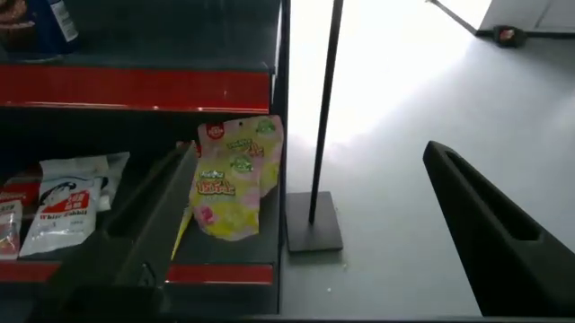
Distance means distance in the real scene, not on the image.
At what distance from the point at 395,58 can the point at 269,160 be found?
196.1 centimetres

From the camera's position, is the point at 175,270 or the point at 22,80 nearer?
the point at 22,80

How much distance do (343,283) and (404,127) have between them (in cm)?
101.7

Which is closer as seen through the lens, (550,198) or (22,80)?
(22,80)

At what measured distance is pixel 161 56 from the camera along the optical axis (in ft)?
1.012

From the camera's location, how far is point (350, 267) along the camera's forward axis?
45.57 inches

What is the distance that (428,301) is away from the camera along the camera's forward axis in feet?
3.592

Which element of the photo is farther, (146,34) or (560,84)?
(560,84)

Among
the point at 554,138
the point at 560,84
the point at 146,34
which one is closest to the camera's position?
the point at 146,34

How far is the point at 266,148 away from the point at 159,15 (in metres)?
0.310

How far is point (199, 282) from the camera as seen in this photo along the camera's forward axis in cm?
60.2

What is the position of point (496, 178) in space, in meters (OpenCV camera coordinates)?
(1.098, 0.086, 1.535)

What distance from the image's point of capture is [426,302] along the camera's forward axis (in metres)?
1.092

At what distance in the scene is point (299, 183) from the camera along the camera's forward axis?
1.449m

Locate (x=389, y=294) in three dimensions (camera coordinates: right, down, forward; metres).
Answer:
(0.386, 0.496, 1.102)

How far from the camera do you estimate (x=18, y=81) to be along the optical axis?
0.295 metres

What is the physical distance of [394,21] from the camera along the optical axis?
8.605ft

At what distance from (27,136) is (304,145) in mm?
1146

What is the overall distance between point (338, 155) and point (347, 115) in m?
0.346

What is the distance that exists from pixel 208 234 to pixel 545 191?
1734 millimetres

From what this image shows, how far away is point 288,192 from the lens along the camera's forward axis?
4.613 ft

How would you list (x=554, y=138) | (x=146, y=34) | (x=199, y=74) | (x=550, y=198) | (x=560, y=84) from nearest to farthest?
(x=199, y=74) < (x=146, y=34) < (x=550, y=198) < (x=554, y=138) < (x=560, y=84)

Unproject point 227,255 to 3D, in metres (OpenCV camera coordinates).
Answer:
(-0.120, 0.191, 0.605)
